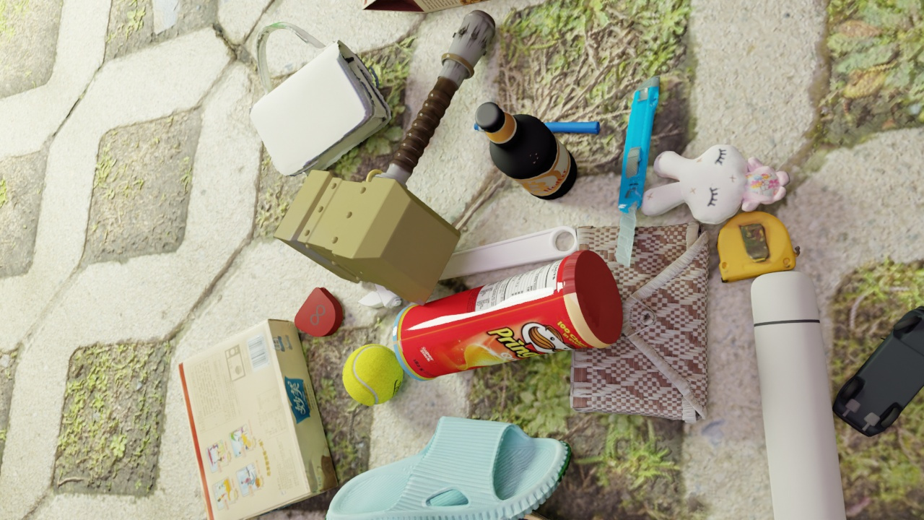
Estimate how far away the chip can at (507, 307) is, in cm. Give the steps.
Edge pixels: (393, 336), (620, 294)
Actual span across the view ≈ 22.1 cm
Span in the image = √((620 − 393)² + (336 − 294)²) = 231 px
Focal length ≈ 660 px
Distance from the camera = focal length × actual span / span in the image = 660 × 22.1 / 231 = 63.1 cm
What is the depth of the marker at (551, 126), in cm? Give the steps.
Edge pixels: (473, 127), (600, 127)
Actual span across the view ≈ 13.7 cm
Span in the image = 600 − 473 = 127 px
Distance from the camera = focal length × actual span / span in the image = 660 × 13.7 / 127 = 71.2 cm
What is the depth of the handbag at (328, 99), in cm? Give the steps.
Edge pixels: (293, 24), (293, 176)
Actual span across the view ≈ 18.4 cm
Span in the image = 176 − 24 = 152 px
Distance from the camera = focal length × actual span / span in the image = 660 × 18.4 / 152 = 79.9 cm
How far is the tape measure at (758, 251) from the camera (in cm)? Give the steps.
Edge pixels: (717, 247), (799, 248)
Actual span across the view ≈ 7.4 cm
Span in the image = √((799 − 717)² + (248 − 247)²) = 82 px
Distance from the camera = focal length × actual span / span in the image = 660 × 7.4 / 82 = 59.6 cm
